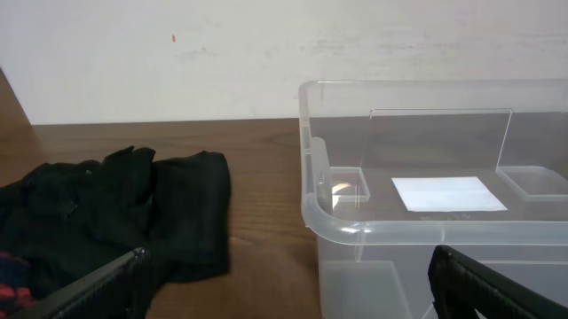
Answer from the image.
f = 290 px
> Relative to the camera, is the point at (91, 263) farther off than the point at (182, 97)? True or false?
False.
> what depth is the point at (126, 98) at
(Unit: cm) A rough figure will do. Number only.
61
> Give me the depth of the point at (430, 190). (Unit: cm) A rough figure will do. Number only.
38
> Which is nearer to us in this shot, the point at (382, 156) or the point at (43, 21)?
point at (382, 156)
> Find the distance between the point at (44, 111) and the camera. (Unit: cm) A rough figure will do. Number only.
62
